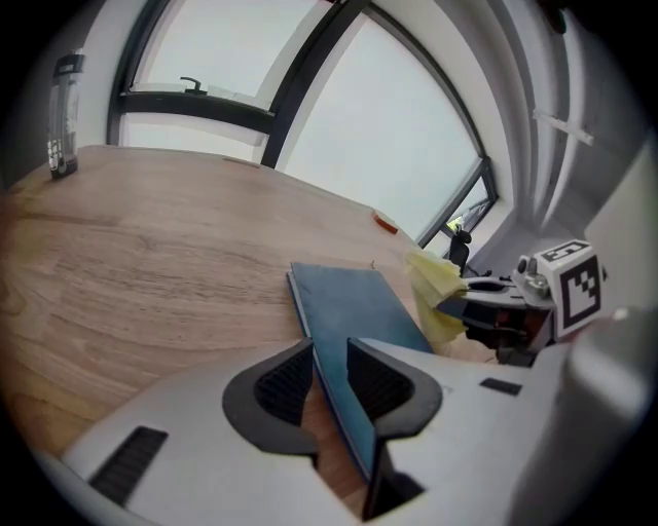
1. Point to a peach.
No peach in this image
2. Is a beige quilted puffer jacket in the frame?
No
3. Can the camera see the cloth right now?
Yes
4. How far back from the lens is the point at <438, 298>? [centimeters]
14.0
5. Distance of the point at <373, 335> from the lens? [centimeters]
14.5
